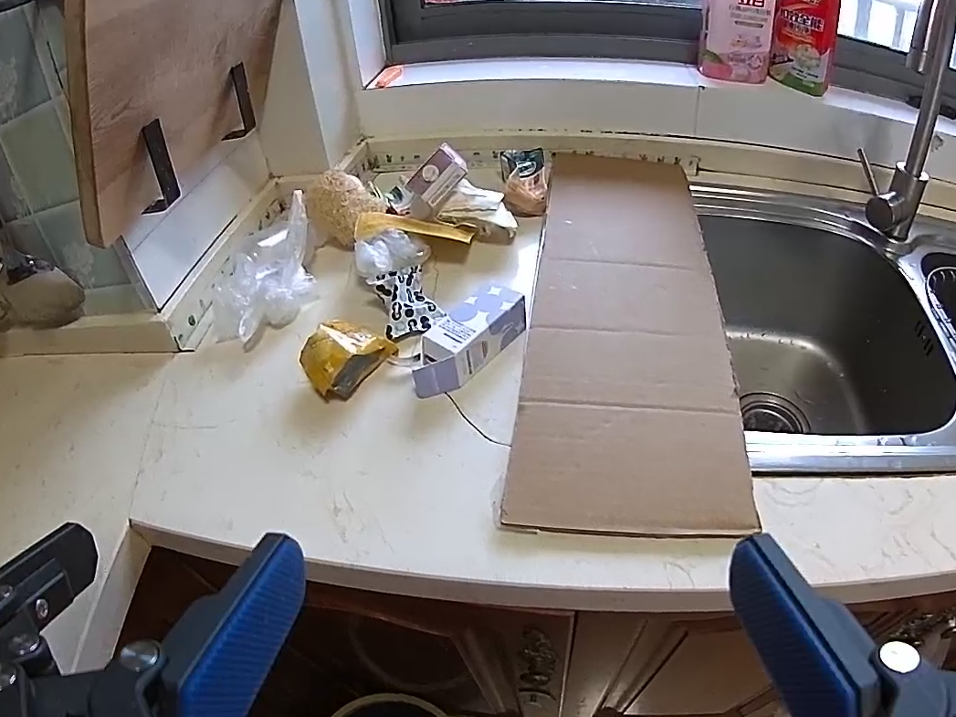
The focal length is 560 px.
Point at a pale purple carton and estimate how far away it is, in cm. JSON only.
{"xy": [470, 337], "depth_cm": 40.2}
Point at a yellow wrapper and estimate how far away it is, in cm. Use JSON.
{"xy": [341, 359], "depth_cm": 39.0}
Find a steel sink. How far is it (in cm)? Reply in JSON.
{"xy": [834, 337], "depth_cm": 64.8}
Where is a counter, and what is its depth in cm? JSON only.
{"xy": [331, 473], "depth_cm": 36.8}
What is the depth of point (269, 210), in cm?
60.3
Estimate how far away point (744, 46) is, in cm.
55.9
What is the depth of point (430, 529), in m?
0.336
